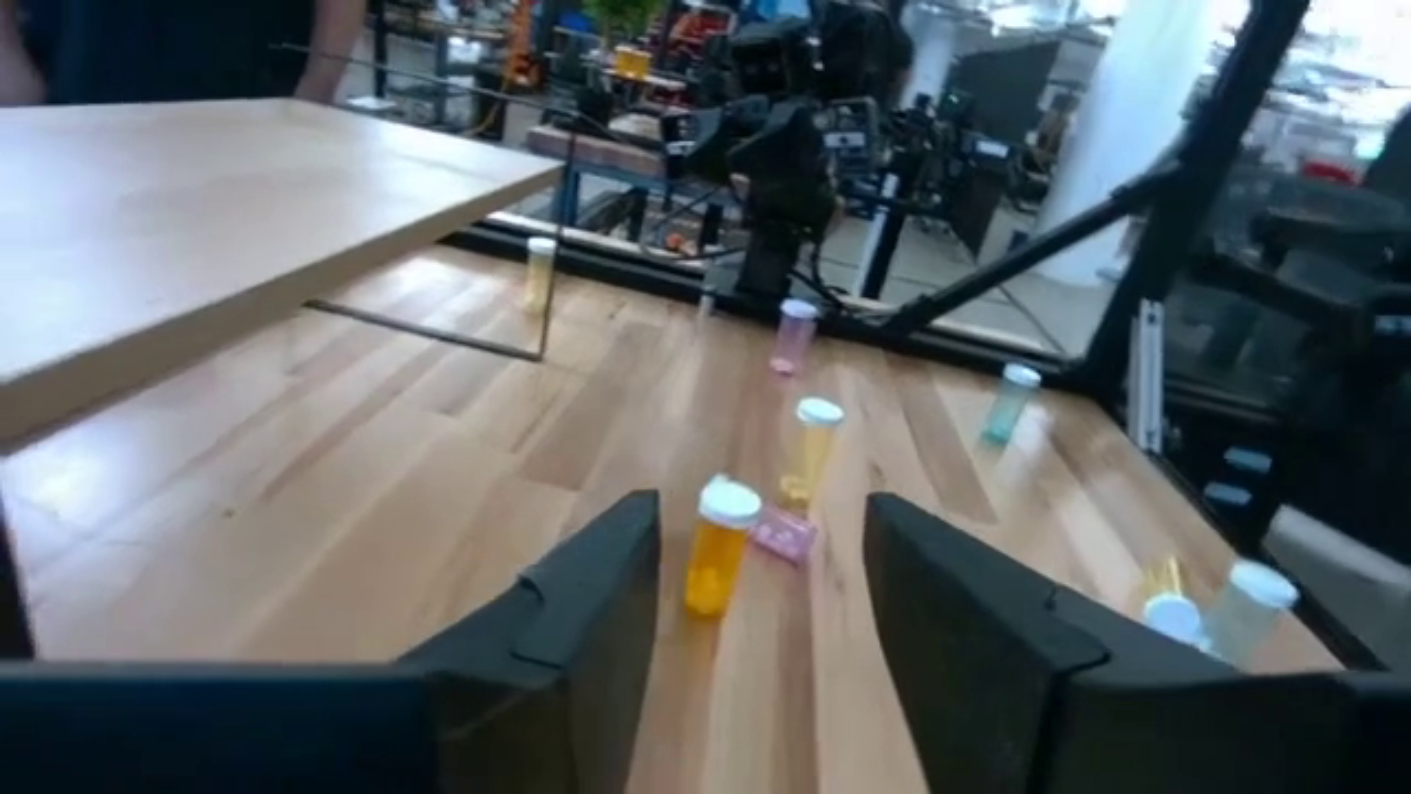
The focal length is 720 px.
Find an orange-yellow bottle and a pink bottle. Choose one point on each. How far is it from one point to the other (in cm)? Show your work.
Orange-yellow bottle: at (733, 506), depth: about 31.5 cm
Pink bottle: at (796, 309), depth: about 61.7 cm
Difference in the image plane: about 14.1 cm
Depth difference = 61.7 - 31.5 = 30.2 cm
Distance = sqrt(difference in the image plane^2 + depth difference^2) = sqrt(14.1^2 + 30.2^2) = 33.3 cm
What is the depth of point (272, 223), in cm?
25.6
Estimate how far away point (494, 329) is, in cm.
58.8
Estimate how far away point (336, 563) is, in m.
0.32
